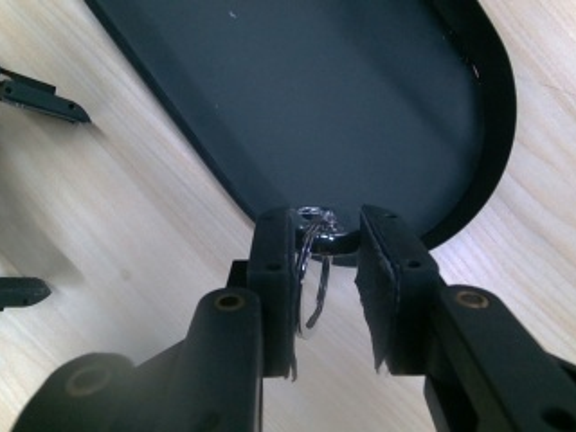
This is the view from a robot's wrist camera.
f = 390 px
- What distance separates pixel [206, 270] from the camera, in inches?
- Roughly 8.8 in.
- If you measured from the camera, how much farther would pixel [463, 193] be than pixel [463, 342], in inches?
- Roughly 6.3 in.
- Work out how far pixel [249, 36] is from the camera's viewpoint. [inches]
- Roughly 8.5 in.
